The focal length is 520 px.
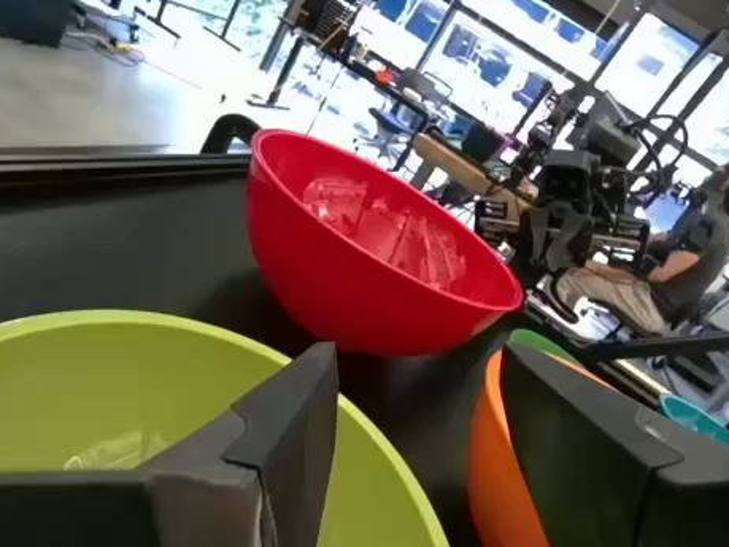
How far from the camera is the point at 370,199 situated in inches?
19.70

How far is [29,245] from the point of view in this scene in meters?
0.317

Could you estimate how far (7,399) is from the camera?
0.172m

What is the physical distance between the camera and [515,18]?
137.35 inches

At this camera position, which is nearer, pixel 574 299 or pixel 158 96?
pixel 574 299

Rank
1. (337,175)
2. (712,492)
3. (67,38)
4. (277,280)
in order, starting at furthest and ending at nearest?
(67,38) → (337,175) → (277,280) → (712,492)

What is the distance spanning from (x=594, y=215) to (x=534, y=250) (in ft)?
0.238

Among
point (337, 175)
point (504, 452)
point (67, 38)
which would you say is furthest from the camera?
point (67, 38)

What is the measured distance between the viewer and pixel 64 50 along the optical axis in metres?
2.541

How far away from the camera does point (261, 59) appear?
3.562 metres

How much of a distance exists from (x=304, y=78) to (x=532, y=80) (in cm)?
156.3

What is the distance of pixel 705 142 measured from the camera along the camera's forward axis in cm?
350.4

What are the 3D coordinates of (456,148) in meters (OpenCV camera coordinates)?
(0.363, -0.490, 2.020)

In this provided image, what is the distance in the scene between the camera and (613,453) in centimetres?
6.4

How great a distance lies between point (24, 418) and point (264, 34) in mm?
3777

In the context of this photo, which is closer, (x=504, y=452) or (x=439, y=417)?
(x=504, y=452)

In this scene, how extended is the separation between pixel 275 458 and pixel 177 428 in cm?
17.7

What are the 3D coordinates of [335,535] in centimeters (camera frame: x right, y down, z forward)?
(-1.2, 10.8, 21.1)

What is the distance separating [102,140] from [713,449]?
7.393 ft

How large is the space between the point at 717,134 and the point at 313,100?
9.131 feet

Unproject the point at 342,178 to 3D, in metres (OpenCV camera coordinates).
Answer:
(-0.021, -0.089, 0.487)

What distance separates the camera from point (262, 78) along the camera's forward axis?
3.577 meters

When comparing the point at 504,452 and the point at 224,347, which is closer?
the point at 224,347
